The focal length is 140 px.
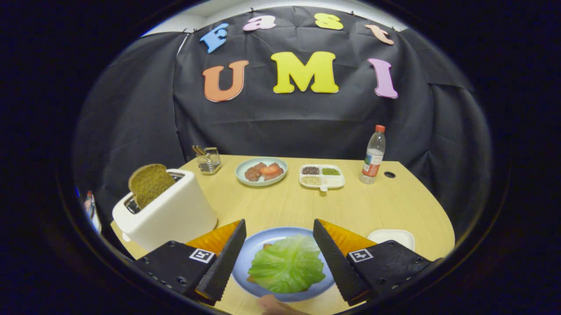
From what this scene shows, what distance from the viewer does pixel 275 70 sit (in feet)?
2.096

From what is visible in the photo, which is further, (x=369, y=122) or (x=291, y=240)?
(x=369, y=122)

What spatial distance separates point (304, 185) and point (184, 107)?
95.2cm

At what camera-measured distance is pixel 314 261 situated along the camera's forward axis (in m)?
0.192

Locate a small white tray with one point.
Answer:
[394, 236]

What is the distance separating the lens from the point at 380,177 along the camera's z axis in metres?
0.482

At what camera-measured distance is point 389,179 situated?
461 mm

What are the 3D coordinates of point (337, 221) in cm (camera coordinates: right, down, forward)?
(13.6, 17.9, 31.2)

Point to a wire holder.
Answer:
(208,160)

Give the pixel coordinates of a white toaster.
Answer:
(169, 211)

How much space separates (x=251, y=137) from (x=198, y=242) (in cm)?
77.1

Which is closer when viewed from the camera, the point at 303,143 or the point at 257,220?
the point at 257,220

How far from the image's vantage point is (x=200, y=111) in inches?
29.97

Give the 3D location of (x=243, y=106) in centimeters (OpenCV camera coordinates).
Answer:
(-23.5, -35.9, 73.8)

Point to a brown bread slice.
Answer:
(150, 183)

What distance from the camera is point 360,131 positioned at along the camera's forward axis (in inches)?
28.01

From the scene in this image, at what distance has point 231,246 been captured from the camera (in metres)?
0.087

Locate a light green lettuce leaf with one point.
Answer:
(287, 264)

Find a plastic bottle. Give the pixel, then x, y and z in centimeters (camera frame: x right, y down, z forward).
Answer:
[373, 155], at (30.4, -1.8, 41.3)

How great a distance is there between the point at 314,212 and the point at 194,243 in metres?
0.328

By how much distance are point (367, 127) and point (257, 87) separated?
0.691 meters

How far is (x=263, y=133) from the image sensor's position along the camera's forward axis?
2.581ft

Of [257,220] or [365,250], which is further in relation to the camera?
[257,220]
